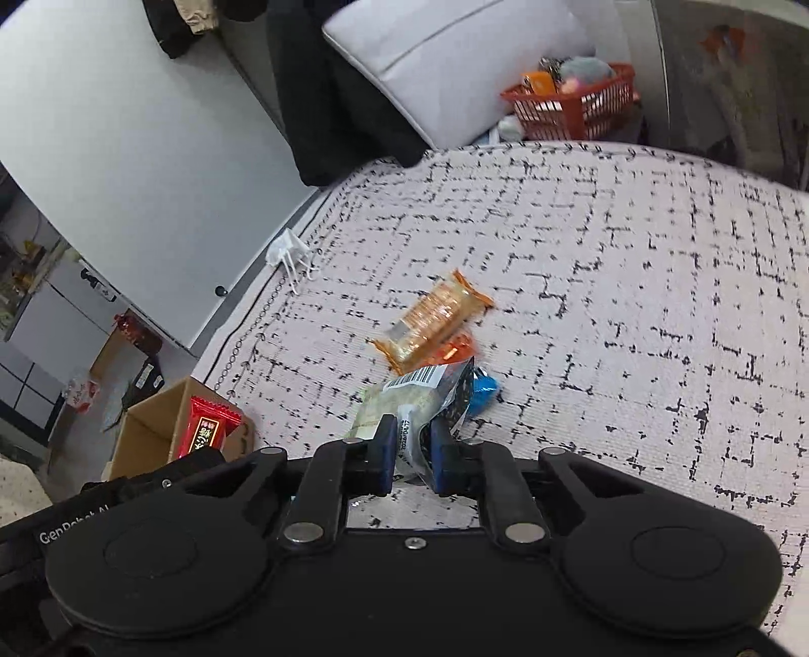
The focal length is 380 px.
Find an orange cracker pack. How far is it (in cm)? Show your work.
Pixel: (435, 319)
Edge pixels: (386, 358), (473, 288)
Size in pixels = √((473 − 386)² + (358 − 288)²) = 112 px
Actual size ≈ 9.5 cm
Depth = focal length × actual size ÷ size in pixels = 380 × 9.5 ÷ 112 = 32.2 cm
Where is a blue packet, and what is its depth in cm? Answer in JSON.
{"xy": [483, 394], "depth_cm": 25.5}
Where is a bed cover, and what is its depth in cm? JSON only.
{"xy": [607, 303], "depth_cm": 26.5}
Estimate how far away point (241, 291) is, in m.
1.400
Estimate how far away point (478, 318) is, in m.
0.320
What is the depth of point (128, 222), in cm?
99.3
